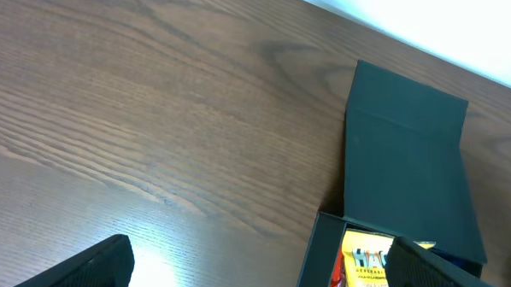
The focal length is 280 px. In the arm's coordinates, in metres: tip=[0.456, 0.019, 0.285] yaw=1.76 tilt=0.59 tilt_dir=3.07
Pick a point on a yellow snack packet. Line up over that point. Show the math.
Yellow snack packet: at (367, 245)
Going straight down, the gripper lands at: (220, 198)
Error right in the picture ≈ 0.175 m
Error up in the picture ≈ -0.052 m
Picture right, in the arm's axes = (cos(yaw), sin(yaw)) = (cos(1.76), sin(1.76)) = (-0.188, 0.982)
Picture up, in the arm's axes = (-sin(yaw), cos(yaw)) = (-0.982, -0.188)
Move = error right × picture right + error up × picture up = 0.175 × (-0.188, 0.982) + (-0.052) × (-0.982, -0.188) = (0.018, 0.182) m
Goal = tip + move = (0.456, 0.019) + (0.018, 0.182) = (0.474, 0.201) m
Distance to move = √(0.018² + 0.182²) = 0.183 m
Lined up to begin with (within 0.02 m)? 0.183 ≥ 0.02, so no
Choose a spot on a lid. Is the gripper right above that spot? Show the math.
Lid: at (408, 200)
Going straight down, the gripper lands at: (220, 198)
Error right in the picture ≈ 0.241 m
Error up in the picture ≈ 0.002 m
Picture right, in the arm's axes = (cos(yaw), sin(yaw)) = (cos(1.76), sin(1.76)) = (-0.188, 0.982)
Picture up, in the arm's axes = (-sin(yaw), cos(yaw)) = (-0.982, -0.188)
Move = error right × picture right + error up × picture up = 0.241 × (-0.188, 0.982) + 0.002 × (-0.982, -0.188) = (-0.047, 0.236) m
Goal = tip + move = (0.456, 0.019) + (-0.047, 0.236) = (0.409, 0.255) m
Distance to move = √((-0.047)² + 0.236²) = 0.241 m
Lined up (within 0.02 m)? 0.241 ≥ 0.02, so no
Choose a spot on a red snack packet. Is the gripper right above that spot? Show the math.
Red snack packet: at (339, 279)
Going straight down, the gripper lands at: (220, 198)
Error right in the picture ≈ 0.149 m
Error up in the picture ≈ -0.098 m
Picture right, in the arm's axes = (cos(yaw), sin(yaw)) = (cos(1.76), sin(1.76)) = (-0.188, 0.982)
Picture up, in the arm's axes = (-sin(yaw), cos(yaw)) = (-0.982, -0.188)
Move = error right × picture right + error up × picture up = 0.149 × (-0.188, 0.982) + (-0.098) × (-0.982, -0.188) = (0.068, 0.165) m
Goal = tip + move = (0.456, 0.019) + (0.068, 0.165) = (0.524, 0.184) m
Distance to move = √(0.068² + 0.165²) = 0.178 m
Lined up (within 0.02 m)? 0.178 ≥ 0.02, so no
